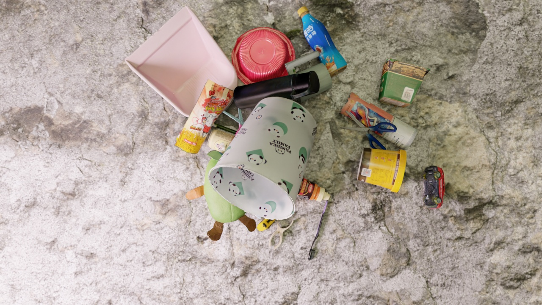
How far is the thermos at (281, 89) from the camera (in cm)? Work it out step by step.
Edges: (233, 100), (319, 82)
Real size across the line of sight ≈ 24.1 cm
Apparent size = √((319 − 233)² + (100 − 82)²) = 88 px
Focal length ≈ 390 px
Distance = focal length × real size ÷ apparent size = 390 × 24.1 ÷ 88 = 106.8 cm
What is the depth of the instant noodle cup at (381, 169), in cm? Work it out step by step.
Edges: (359, 162), (404, 172)
Real size across the line of sight ≈ 12.9 cm
Apparent size = √((404 − 359)² + (172 − 162)²) = 46 px
Distance = focal length × real size ÷ apparent size = 390 × 12.9 ÷ 46 = 109.4 cm
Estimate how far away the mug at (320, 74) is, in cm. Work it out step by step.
Edges: (300, 56), (318, 94)
Real size across the line of sight ≈ 11.8 cm
Apparent size = √((318 − 300)² + (94 − 56)²) = 42 px
Distance = focal length × real size ÷ apparent size = 390 × 11.8 ÷ 42 = 109.6 cm
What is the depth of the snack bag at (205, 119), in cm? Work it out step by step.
Edges: (222, 85), (187, 152)
Real size across the line of sight ≈ 21.0 cm
Apparent size = √((222 − 187)² + (152 − 85)²) = 76 px
Distance = focal length × real size ÷ apparent size = 390 × 21.0 ÷ 76 = 107.8 cm
